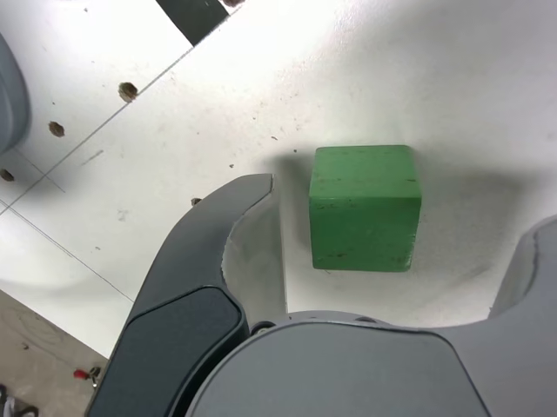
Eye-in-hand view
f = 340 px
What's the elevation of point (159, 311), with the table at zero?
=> 10.4 centimetres
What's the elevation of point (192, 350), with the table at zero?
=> 11.1 centimetres
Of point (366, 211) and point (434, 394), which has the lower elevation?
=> point (366, 211)
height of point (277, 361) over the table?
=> 11.4 centimetres
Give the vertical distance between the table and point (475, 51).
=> 0.0 centimetres
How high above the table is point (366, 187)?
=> 3.7 centimetres
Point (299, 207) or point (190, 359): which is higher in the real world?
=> point (190, 359)
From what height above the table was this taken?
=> 14.1 centimetres
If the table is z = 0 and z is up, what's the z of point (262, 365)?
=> 11.4 centimetres
